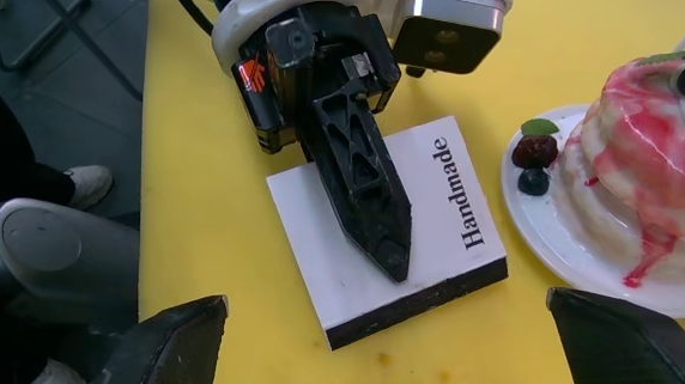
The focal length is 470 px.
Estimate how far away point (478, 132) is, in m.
0.248
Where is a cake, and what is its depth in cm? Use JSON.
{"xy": [642, 181], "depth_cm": 16.7}
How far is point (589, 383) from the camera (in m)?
0.088
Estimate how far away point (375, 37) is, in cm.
16.7
